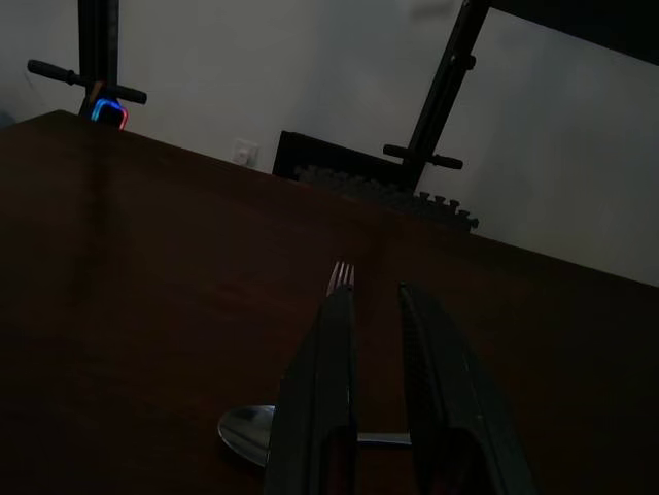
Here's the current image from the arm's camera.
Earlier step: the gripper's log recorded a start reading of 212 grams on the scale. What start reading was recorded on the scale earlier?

212 grams

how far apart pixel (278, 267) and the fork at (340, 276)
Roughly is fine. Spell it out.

Six centimetres

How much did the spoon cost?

Can't tell from the photo

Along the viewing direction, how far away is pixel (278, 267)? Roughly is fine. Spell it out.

Thirty-seven centimetres

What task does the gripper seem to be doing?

Probably picking up cutlery

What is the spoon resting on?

The spoon is resting on a dark brown tabletop.

